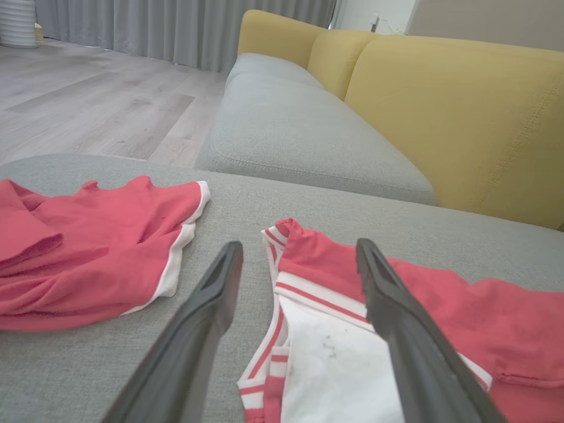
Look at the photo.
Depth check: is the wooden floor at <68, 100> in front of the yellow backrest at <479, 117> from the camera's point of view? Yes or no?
no
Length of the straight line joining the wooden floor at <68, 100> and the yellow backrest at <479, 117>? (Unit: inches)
76.6 inches
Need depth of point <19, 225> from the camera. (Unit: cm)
20.2 centimeters
